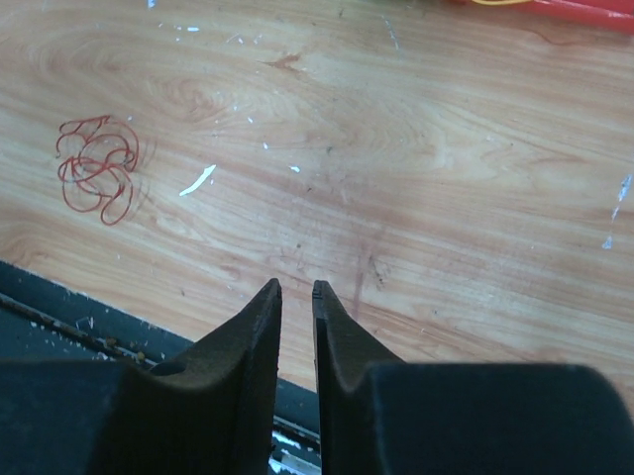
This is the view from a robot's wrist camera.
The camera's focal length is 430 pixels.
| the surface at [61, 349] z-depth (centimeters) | 33 |
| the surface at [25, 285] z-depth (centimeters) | 35 |
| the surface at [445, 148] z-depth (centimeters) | 26 |
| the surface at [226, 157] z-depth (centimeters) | 29 |
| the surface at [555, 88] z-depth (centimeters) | 24 |
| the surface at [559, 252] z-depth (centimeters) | 24 |
